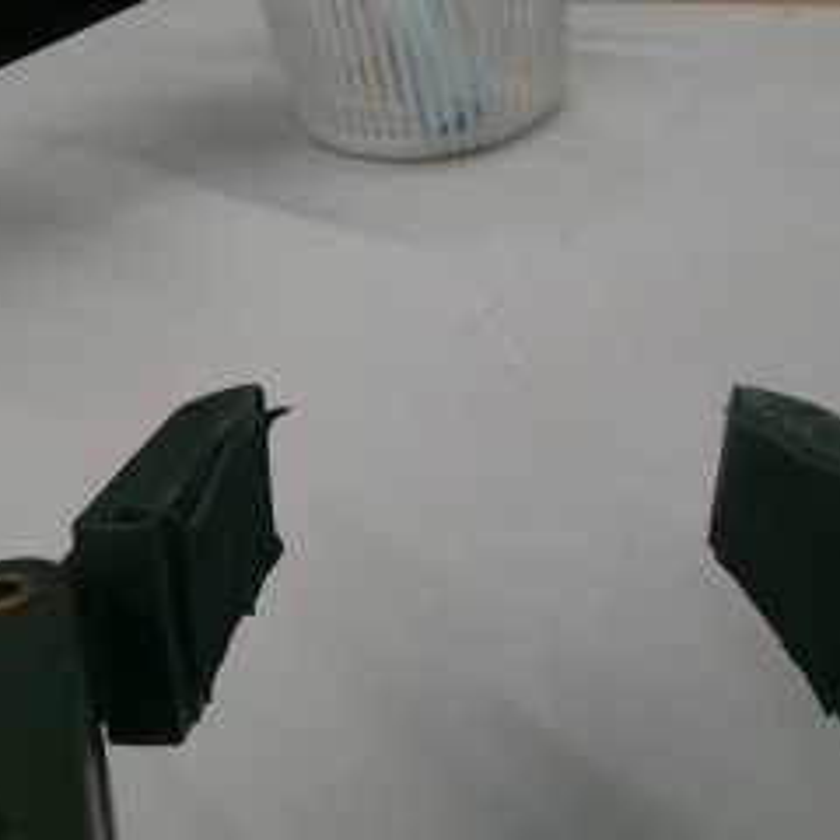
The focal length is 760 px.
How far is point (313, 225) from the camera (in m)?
0.288
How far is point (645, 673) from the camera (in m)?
0.141
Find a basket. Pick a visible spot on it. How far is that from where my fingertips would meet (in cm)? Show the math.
Where the fingertips would meet: at (492, 463), depth ~ 11.2 cm
Basket: at (421, 82), depth ~ 28.3 cm
Forward = object depth - fingertip depth = 28.3 - 11.2 = 17.1 cm
Right of the fingertips ~ -1.3 cm
Down from the fingertips ~ -13.2 cm
Distance = sqrt(forward**2 + right**2 + down**2) = sqrt(17.1**2 + (-1.3)**2 + (-13.2)**2) = 21.6 cm
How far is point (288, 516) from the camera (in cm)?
18.5
